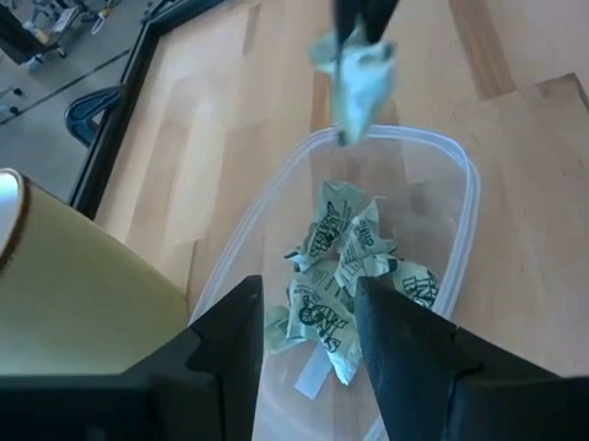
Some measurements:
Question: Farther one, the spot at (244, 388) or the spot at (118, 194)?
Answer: The spot at (118, 194)

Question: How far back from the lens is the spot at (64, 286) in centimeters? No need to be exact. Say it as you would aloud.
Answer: Sixteen centimetres

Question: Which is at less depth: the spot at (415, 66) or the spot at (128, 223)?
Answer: The spot at (415, 66)

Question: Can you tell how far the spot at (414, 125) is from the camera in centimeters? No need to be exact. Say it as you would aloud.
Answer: Twenty-three centimetres

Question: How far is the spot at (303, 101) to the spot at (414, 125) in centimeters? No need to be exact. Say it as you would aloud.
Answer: Nine centimetres

